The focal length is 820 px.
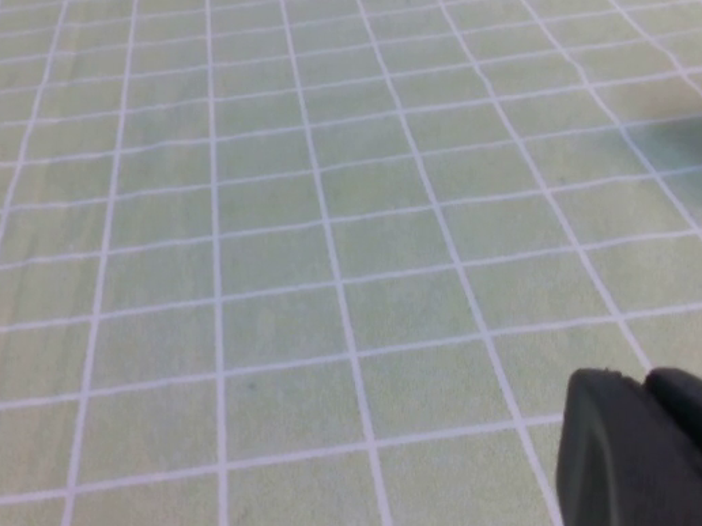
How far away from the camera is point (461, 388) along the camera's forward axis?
0.291m

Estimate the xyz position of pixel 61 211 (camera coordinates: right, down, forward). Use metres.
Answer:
(-0.138, -0.025, 0.389)

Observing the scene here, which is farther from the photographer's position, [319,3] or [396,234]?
[319,3]

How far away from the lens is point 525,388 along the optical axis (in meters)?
0.289

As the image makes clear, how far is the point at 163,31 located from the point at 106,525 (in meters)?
0.365

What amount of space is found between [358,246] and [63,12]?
0.340 meters

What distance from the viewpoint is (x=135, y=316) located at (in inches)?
13.00

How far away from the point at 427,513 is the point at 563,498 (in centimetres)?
15.0

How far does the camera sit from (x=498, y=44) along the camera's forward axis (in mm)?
486

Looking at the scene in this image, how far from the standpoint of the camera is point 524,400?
0.285 metres

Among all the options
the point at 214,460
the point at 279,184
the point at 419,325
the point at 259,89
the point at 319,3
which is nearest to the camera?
the point at 214,460

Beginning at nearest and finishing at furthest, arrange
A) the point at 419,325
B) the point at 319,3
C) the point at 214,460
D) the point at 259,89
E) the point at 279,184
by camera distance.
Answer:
the point at 214,460 < the point at 419,325 < the point at 279,184 < the point at 259,89 < the point at 319,3

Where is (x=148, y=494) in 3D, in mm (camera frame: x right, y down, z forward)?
(-66, 75, 266)

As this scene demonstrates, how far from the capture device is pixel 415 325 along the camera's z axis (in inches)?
12.43

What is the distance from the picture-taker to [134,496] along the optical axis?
265 mm

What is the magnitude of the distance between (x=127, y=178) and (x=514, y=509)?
0.824ft

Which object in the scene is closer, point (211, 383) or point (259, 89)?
point (211, 383)

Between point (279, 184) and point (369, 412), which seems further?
point (279, 184)

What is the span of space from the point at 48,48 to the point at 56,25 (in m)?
0.036

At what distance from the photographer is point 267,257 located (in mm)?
353

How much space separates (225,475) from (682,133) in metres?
0.273

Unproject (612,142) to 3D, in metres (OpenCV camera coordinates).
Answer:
(0.125, -0.058, 0.400)

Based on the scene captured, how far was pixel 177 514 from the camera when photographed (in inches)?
10.21
